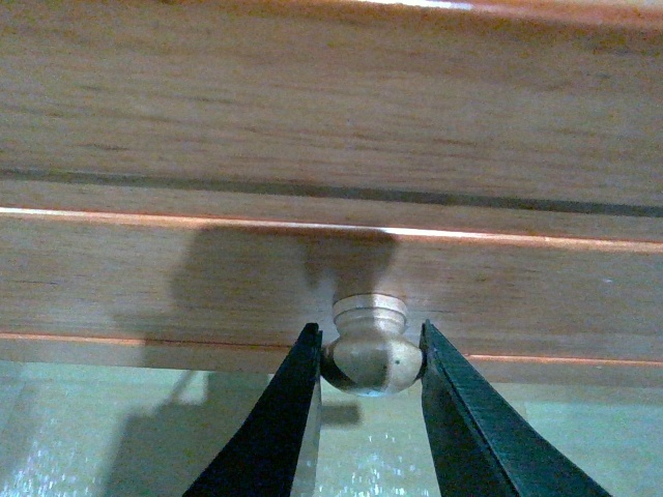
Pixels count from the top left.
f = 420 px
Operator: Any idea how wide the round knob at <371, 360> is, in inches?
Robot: Maybe 0.7in.
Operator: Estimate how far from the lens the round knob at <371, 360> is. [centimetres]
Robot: The round knob at <371, 360> sits about 8.6cm away.
